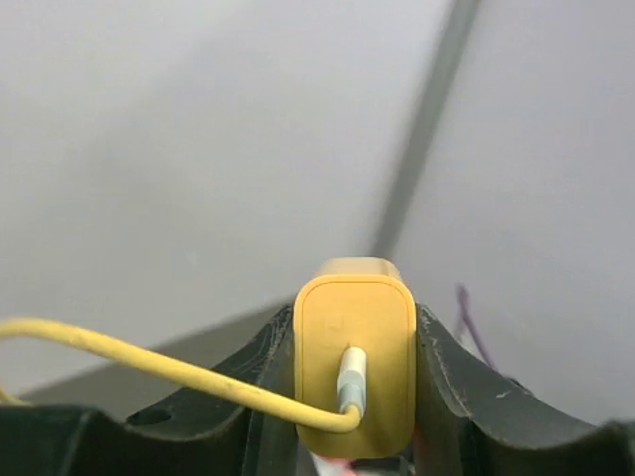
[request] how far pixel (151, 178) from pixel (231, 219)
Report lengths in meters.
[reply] 0.163 meters
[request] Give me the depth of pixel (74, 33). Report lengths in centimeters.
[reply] 54.5 centimeters
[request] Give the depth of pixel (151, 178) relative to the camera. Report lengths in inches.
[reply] 27.6 inches
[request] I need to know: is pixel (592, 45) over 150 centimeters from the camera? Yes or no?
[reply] no
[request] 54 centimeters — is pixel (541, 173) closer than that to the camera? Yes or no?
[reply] no
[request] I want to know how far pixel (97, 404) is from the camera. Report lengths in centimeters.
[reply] 76.8 centimeters
